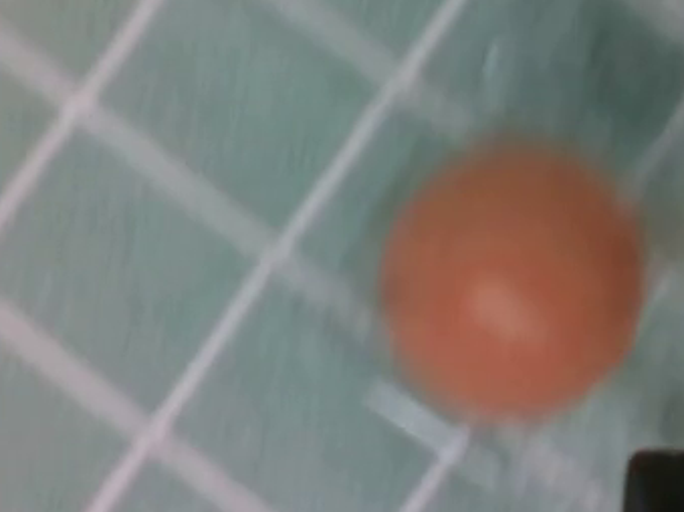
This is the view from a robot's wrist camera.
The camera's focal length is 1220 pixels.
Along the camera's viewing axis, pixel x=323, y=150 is 23.8 cm out.
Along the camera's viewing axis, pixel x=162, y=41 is 24.2 cm out.
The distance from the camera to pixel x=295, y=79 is 23.9 cm.
